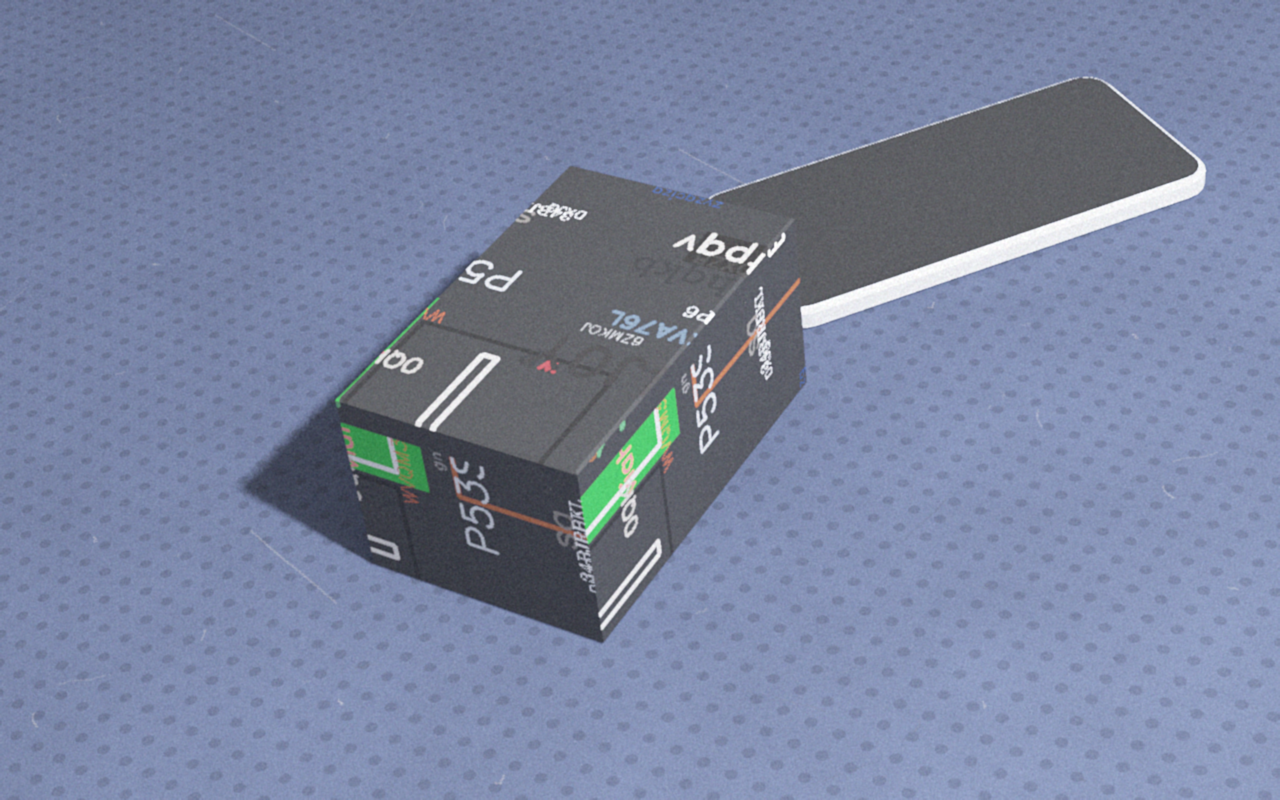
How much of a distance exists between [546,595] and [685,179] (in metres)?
0.215

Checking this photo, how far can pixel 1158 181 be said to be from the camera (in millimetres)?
730

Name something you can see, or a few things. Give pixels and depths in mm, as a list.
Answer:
- phone (970,193): 735 mm

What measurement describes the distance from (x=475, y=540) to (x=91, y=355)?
18.8cm

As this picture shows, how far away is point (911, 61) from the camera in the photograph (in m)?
0.818

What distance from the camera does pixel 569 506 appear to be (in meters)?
0.576

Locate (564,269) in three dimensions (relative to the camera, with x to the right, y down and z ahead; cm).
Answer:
(-2.1, -3.7, 63.5)

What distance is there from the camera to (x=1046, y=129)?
760 millimetres

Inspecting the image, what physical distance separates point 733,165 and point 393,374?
211mm

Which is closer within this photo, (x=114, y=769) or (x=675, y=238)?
(x=114, y=769)

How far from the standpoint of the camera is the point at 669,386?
60.0 centimetres

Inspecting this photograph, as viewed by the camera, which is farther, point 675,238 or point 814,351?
point 814,351

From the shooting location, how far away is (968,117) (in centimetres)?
77.0

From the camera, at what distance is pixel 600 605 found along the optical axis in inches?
23.49

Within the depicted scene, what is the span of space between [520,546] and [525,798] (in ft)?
0.225

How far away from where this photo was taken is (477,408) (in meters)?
0.590

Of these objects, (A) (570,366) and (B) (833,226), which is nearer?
(A) (570,366)

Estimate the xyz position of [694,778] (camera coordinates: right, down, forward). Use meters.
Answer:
(0.014, 0.094, 0.565)
